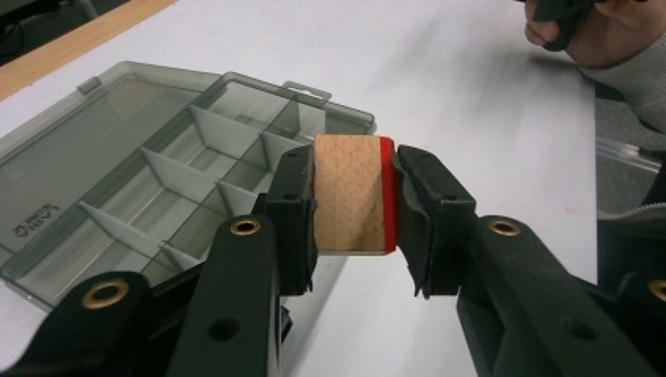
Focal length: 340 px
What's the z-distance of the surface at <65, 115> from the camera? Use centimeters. It's about 30.0 centimeters away.
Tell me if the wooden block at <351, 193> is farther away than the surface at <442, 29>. No
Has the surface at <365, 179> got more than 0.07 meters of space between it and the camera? Yes
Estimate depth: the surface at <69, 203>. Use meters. Its depth is about 0.241 meters.
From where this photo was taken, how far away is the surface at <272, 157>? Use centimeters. It's 24.8 centimeters away.
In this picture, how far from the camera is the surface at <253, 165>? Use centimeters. The surface at <253, 165> sits about 23.7 centimeters away.
